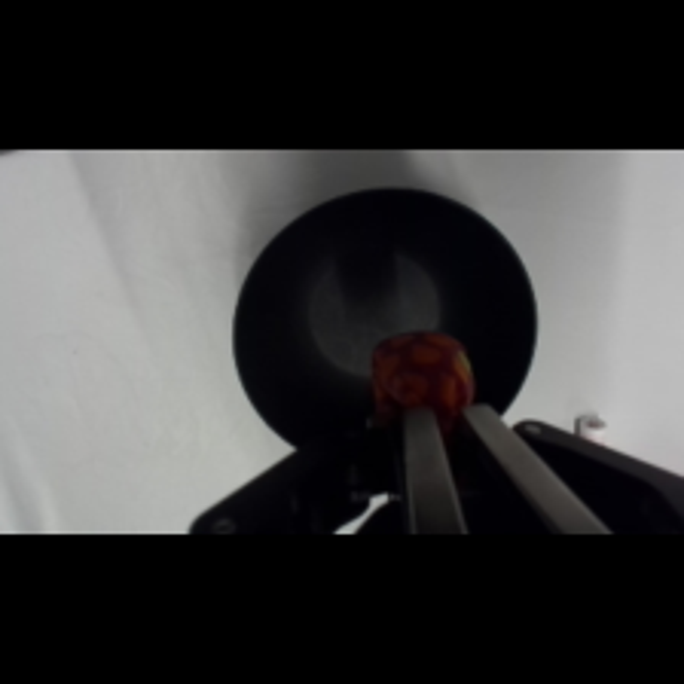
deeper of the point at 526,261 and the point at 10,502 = The point at 10,502
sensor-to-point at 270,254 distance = 197 millimeters
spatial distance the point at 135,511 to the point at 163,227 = 251 millimeters
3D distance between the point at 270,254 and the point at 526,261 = 177 millimeters
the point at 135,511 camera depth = 330 millimeters
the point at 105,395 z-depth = 289 millimeters
